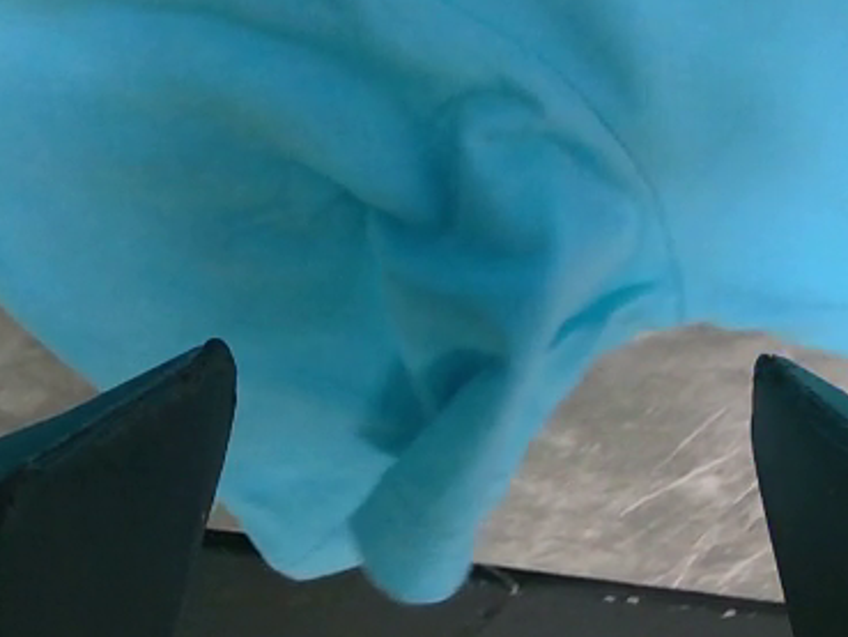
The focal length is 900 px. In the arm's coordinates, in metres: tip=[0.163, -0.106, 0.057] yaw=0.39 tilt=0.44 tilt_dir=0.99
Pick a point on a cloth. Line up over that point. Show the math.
Cloth: pixel (433, 51)
Where the gripper would land: (414, 215)
Offset right in the image ~ 0.006 m
Offset up in the image ~ 0.034 m
Image right, in the arm's axes = (cos(yaw), sin(yaw)) = (cos(0.39), sin(0.39)) = (0.925, 0.380)
Image up, in the arm's axes = (-sin(yaw), cos(yaw)) = (-0.380, 0.925)
Move = offset right * image right + offset up * image up = 0.006 * (0.925, 0.380) + 0.034 * (-0.380, 0.925) = (-0.007, 0.034) m
New position = tip + move = (0.163, -0.106) + (-0.007, 0.034) = (0.156, -0.072) m
Length of the move = sqrt((-0.007)**2 + 0.034**2) = 0.035 m
Lined up before moving (within 0.02 m)? 0.035 >= 0.02, so no
